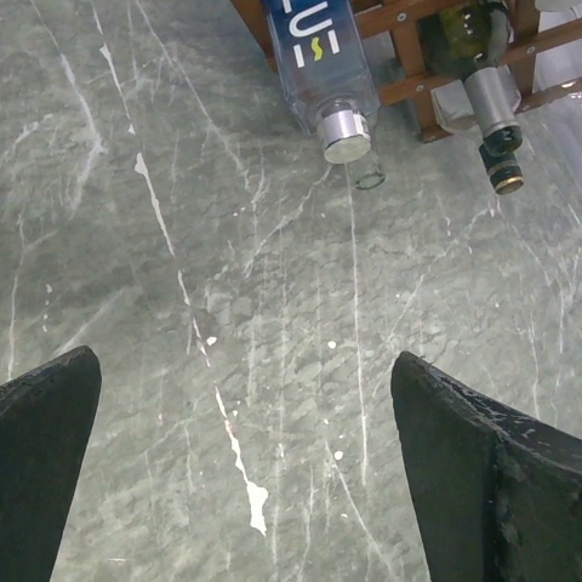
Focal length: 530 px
Would the blue bottle remain out of reach after the fingertips travel 20 in straight toward it? True or false?
False
Quick one: in the image, is the blue bottle right of the rack near [409, 73] or left of it?
left
Would the fingertips stop short of the rack near [409, 73] with the gripper advancing 9 in? True or false?
True
